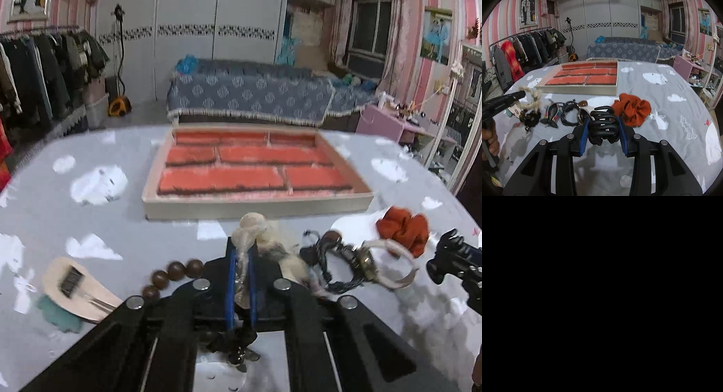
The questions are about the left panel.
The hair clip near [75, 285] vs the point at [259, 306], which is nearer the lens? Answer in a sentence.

Of the hair clip near [75, 285] and the point at [259, 306], the one in front from the camera's view is the point at [259, 306].

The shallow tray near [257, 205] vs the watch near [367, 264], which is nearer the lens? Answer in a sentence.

Of the shallow tray near [257, 205] and the watch near [367, 264], the one in front from the camera's view is the watch.

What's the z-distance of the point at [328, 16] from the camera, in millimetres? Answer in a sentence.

The z-distance from the camera to the point at [328, 16] is 2597mm.

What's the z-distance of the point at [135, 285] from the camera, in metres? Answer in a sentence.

The depth of the point at [135, 285] is 0.194m.

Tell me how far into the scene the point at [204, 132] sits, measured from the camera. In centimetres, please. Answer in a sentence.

Seen from the camera, the point at [204, 132] lies at a depth of 44.7cm.

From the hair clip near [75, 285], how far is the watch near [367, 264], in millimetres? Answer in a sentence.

The distance of the hair clip near [75, 285] from the watch near [367, 264] is about 312mm.

